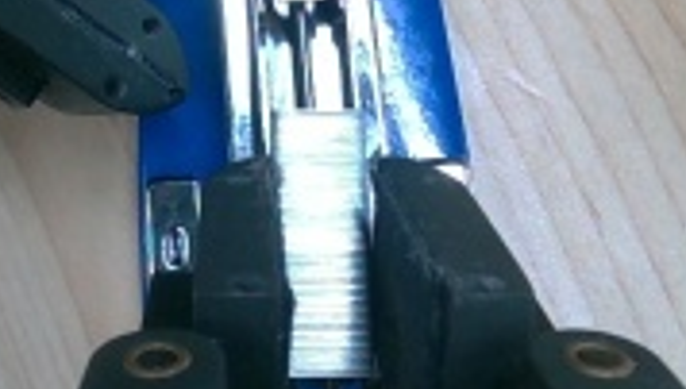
Would you say the point at (283, 171) is behind the point at (256, 313), depth-wise, from the camera's view? -> yep
Would you say the point at (279, 248) is behind the point at (591, 179), depth-wise, from the camera's view? -> nope
Would you say the point at (414, 167) is behind the point at (672, 279), depth-wise, from the camera's view? -> nope
How far away from the viewer does the point at (568, 102) sit? (Unit: cm) Number only. -> 16.2
